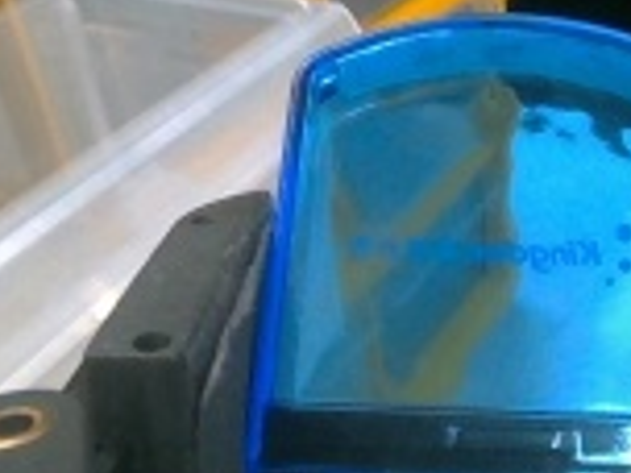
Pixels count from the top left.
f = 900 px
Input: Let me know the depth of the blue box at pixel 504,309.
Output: 3.3 inches
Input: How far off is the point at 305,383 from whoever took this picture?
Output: 3.3 inches
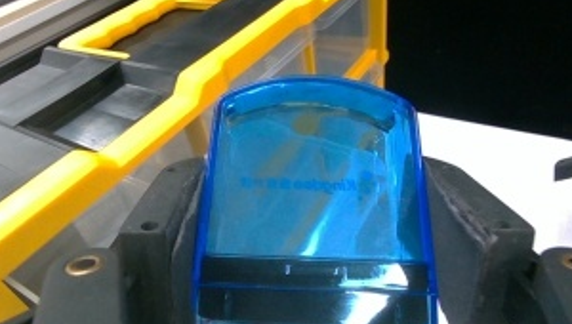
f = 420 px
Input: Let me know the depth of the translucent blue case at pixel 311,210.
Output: 3.4 inches
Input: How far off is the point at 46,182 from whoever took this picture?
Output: 6.2 inches
